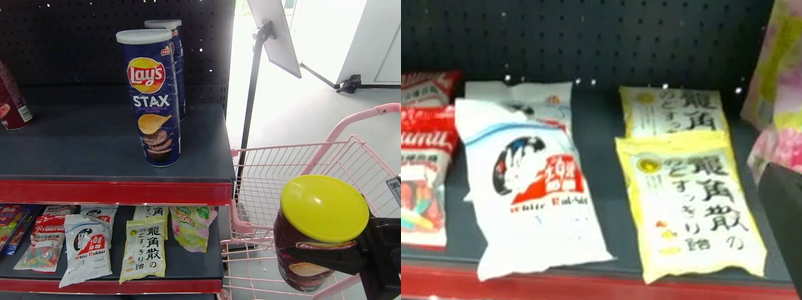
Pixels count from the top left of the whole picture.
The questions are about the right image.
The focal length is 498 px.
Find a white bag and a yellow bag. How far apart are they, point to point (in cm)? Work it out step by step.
White bag: at (529, 183), depth ~ 51.7 cm
Yellow bag: at (687, 198), depth ~ 53.1 cm
Gap in the image plane ~ 16.9 cm
Depth gap = 53.1 - 51.7 = 1.4 cm
Total distance = sqrt(gap in the image plane**2 + depth gap**2) = sqrt(16.9**2 + 1.4**2) = 17.0 cm
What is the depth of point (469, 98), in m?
0.629
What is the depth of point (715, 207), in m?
0.523
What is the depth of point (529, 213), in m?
0.499
